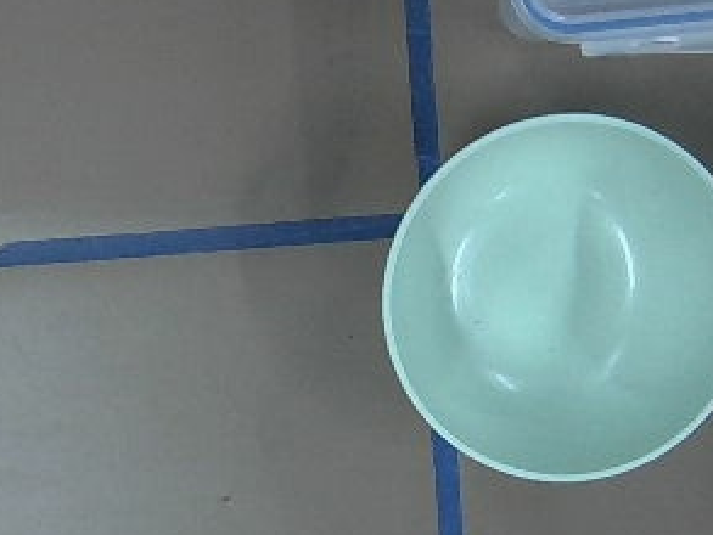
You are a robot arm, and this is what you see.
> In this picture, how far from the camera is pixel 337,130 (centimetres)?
Its depth is about 46.2 centimetres.
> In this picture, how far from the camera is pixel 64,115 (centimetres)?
Its depth is about 45.5 centimetres.
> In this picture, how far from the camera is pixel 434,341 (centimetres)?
Its depth is about 44.8 centimetres.
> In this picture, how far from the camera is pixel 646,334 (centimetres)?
Its depth is about 45.3 centimetres.
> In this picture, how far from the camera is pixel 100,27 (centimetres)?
Its depth is about 45.3 centimetres.
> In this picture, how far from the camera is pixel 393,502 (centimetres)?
Its depth is about 47.6 centimetres.
